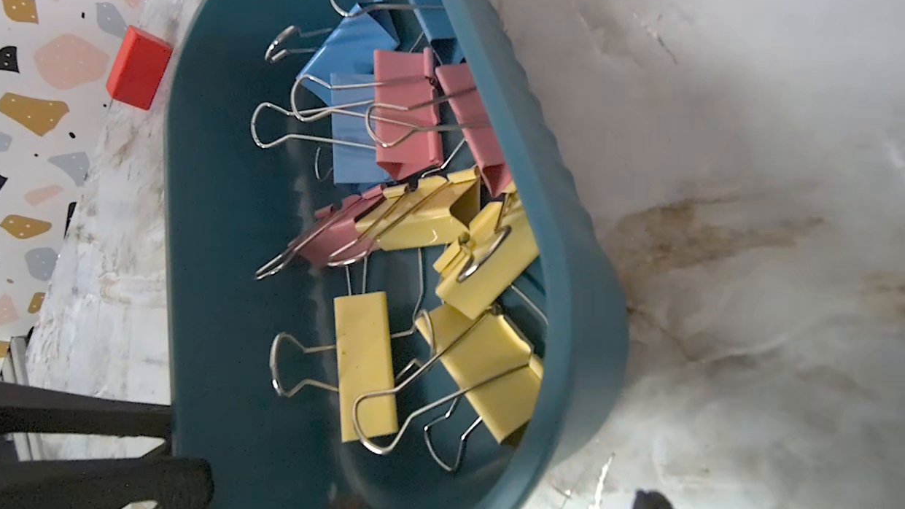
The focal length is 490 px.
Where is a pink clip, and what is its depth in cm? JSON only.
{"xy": [403, 71], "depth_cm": 19.9}
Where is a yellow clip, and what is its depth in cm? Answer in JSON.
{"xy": [491, 348], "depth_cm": 16.2}
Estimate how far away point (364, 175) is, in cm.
21.2
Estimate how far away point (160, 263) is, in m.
0.37
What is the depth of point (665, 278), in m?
0.15
